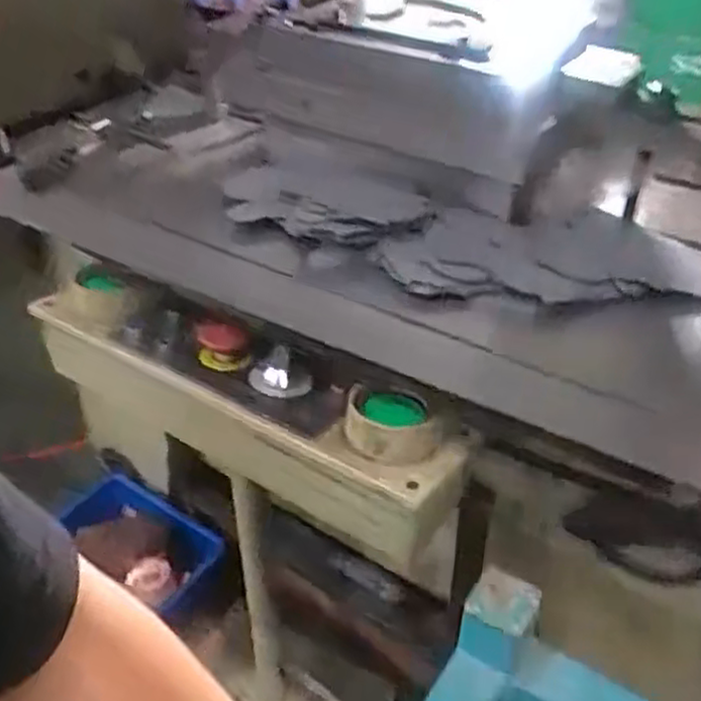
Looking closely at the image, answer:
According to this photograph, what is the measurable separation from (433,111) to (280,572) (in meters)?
0.832

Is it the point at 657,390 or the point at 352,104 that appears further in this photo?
the point at 352,104

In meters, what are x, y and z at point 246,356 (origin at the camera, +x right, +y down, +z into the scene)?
(-0.116, 0.006, 0.842)

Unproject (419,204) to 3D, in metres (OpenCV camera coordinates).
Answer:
(0.089, -0.187, 0.963)

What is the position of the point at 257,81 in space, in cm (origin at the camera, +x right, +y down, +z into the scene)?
(-13.7, -39.5, 110.1)

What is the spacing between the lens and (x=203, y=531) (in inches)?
56.84

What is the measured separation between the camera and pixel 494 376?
0.788 meters

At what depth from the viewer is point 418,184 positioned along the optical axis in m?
0.980

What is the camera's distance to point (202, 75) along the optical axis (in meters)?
1.266

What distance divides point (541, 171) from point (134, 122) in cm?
62.6

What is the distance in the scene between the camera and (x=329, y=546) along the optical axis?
1.390 m

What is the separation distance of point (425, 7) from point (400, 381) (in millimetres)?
587

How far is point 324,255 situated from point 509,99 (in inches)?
12.00

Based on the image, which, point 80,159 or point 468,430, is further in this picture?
point 80,159

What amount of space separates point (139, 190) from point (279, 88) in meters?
0.246

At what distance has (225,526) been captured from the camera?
142.6 cm

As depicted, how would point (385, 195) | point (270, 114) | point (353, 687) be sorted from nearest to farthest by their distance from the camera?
1. point (385, 195)
2. point (270, 114)
3. point (353, 687)

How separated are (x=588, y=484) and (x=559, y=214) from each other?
14.44 inches

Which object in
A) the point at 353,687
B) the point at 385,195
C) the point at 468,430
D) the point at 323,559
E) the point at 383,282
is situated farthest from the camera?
the point at 323,559

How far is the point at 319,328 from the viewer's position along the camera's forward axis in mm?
890

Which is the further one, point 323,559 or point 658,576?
point 323,559

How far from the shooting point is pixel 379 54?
37.22 inches

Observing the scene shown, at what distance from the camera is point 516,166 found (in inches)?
35.14
